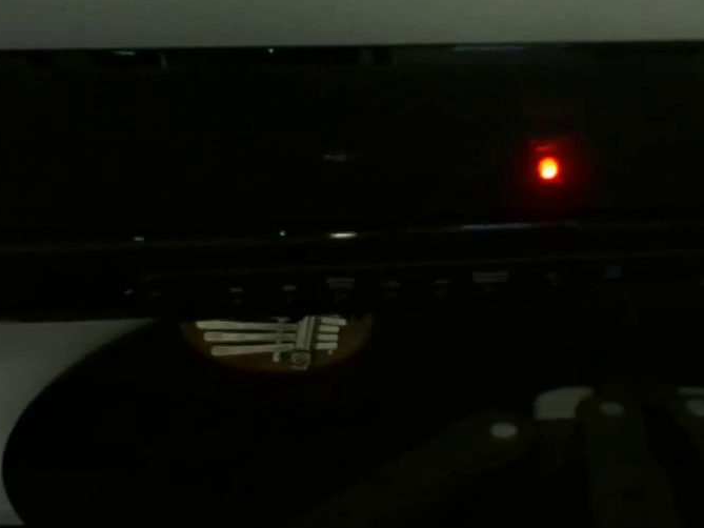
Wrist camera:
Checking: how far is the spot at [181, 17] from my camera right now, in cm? 24.9 centimeters.
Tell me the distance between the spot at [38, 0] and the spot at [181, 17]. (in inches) Best guess: 1.6 inches.
